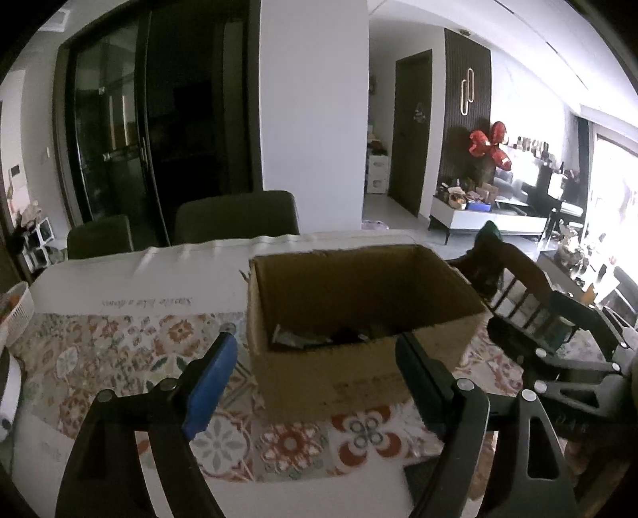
For the log: distance between the spot at pixel [401, 321] and the spot at pixel [282, 392], in millimeters? Number only. 253
Distance between the spot at pixel [257, 121] and the open cardboard box located at [351, 371] please
In millimeters, please. Number only. 1302
If you measured from the camera, how much farther would the spot at pixel [241, 81] be than the open cardboard box located at [351, 371], in millimeters? Number only. 835
Camera distance of the spot at pixel [352, 201], in millimeters? Number only. 1466
Depth to the spot at pixel [282, 392], please. In millimeters, please. Number only. 202
Is the spot at pixel [401, 321] less than 200 mm away from where the picture was taken? Return a boolean. False
